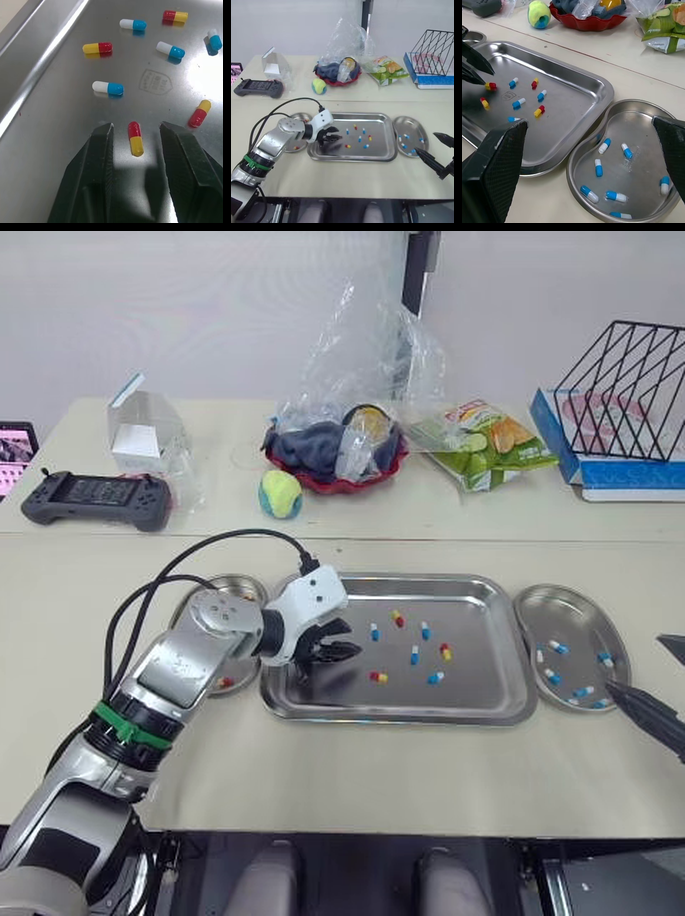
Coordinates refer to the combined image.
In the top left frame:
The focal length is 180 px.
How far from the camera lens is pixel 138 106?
12.2cm

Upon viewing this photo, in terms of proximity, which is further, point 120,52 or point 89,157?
point 120,52

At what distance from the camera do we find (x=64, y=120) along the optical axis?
0.121 meters

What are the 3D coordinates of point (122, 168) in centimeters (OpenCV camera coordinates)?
(0.6, 3.3, 10.6)

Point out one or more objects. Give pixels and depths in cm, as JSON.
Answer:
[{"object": "red-yellow capsule", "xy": [135, 138], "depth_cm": 11.0}]

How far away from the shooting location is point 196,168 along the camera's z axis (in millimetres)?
61

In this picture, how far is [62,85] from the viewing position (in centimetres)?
13.3

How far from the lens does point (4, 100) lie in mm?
126

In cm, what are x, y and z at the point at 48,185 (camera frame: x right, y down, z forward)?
(-3.6, 4.2, 10.5)

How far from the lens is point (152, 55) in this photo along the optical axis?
14.0cm

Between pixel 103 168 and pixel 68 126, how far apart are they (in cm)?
6.1

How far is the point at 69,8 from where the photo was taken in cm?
16.2

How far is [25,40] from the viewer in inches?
5.34

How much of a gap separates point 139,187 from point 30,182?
6.2 cm

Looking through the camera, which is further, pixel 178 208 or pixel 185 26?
pixel 185 26

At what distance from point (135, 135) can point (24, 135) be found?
0.234ft

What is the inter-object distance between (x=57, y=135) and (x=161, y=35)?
0.371 feet

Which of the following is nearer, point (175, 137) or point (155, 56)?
point (175, 137)
